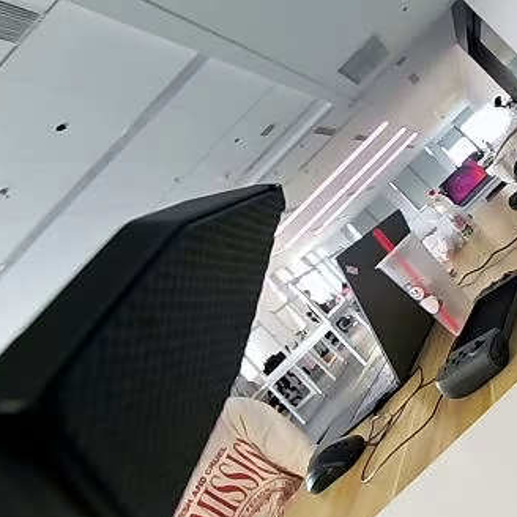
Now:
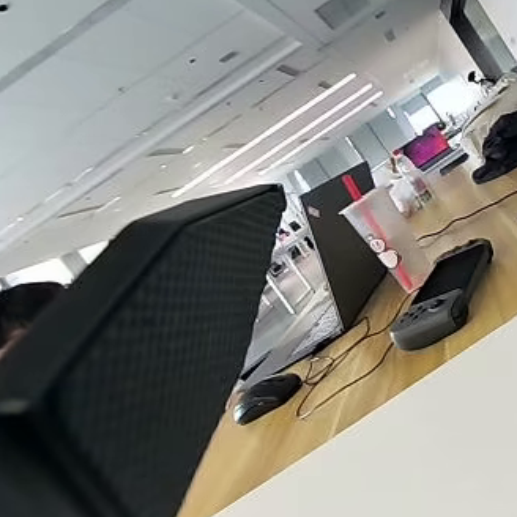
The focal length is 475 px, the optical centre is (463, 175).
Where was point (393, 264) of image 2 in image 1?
[435, 309]
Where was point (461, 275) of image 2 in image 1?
[497, 312]
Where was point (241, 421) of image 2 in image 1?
[314, 490]
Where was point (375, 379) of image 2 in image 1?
[430, 430]
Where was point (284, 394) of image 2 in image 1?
[350, 458]
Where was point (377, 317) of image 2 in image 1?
[430, 365]
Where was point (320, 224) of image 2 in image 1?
[360, 281]
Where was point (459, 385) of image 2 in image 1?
[504, 430]
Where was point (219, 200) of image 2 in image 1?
on the gripper
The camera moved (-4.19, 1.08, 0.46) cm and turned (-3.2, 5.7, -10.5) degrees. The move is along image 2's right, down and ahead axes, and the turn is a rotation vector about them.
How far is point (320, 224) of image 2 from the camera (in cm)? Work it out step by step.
Same point in image 1: (360, 281)
Lens distortion: small
Corrected for the turn = (360, 281) rotated by (3.2, -5.7, 10.5) degrees = (295, 231)
Parallax in x = 295 - 320 = -25 px
Pixels from centre = 295 - 463 = -168 px
Depth = (focal length * move right - pixels from centre * move ahead) / parallax = (475 * (-4.19) - (-168) * 0.46) / (-25) = (-1990.25 - (-77.28)) / (-25) = -1912.97 / (-25) = 76.5 cm
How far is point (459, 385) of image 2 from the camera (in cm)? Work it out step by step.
Same point in image 1: (504, 430)
Lens distortion: small
Corrected for the turn = (504, 430) rotated by (3.2, -5.7, 10.5) degrees = (413, 396)
Parallax in x = 413 - 459 = -46 px
Pixels from centre = 413 - 463 = -50 px
Depth = (focal length * move right - pixels from centre * move ahead) / parallax = (475 * (-4.19) - (-50) * 0.46) / (-46) = (-1990.25 - (-23)) / (-46) = -1967.25 / (-46) = 42.8 cm
